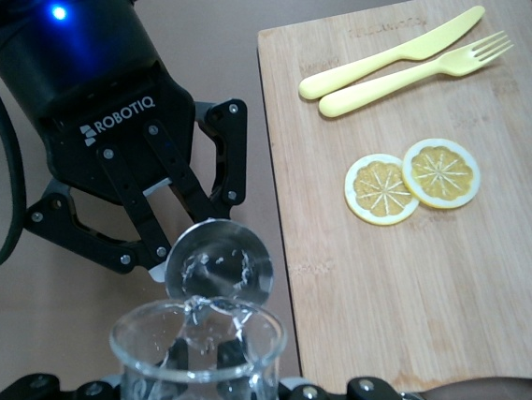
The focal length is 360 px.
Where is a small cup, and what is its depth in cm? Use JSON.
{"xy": [198, 356], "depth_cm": 13.8}
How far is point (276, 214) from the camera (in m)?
0.313
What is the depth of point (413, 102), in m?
0.302
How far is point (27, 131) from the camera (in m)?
0.386
